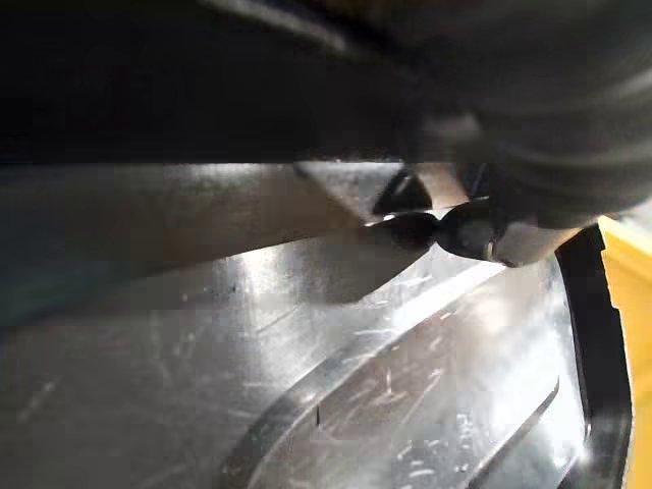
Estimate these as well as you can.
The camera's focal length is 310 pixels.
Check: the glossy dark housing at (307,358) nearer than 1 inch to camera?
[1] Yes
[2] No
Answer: [2] No
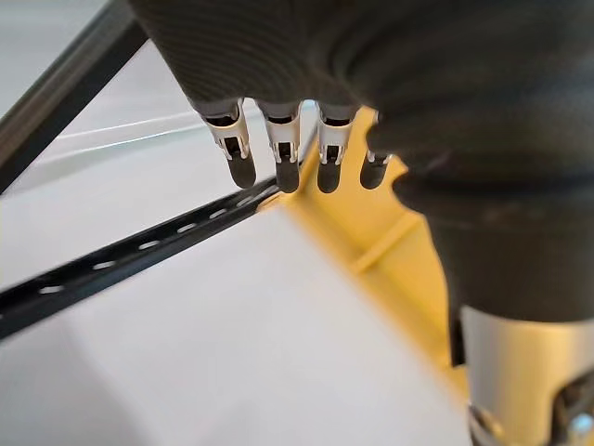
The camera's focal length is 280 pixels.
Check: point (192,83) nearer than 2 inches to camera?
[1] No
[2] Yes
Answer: [1] No
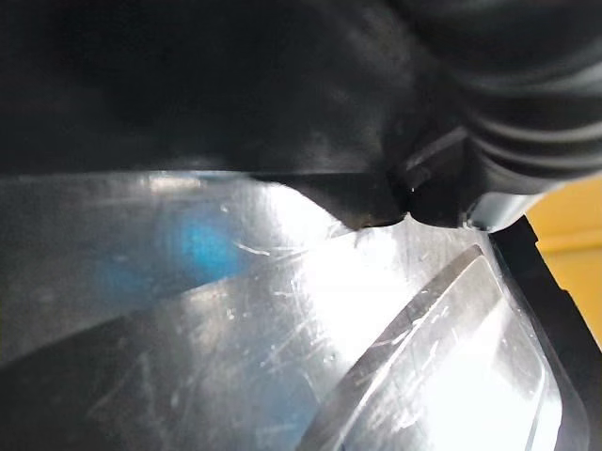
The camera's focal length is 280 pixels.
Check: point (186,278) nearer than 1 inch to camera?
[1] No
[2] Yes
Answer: [1] No
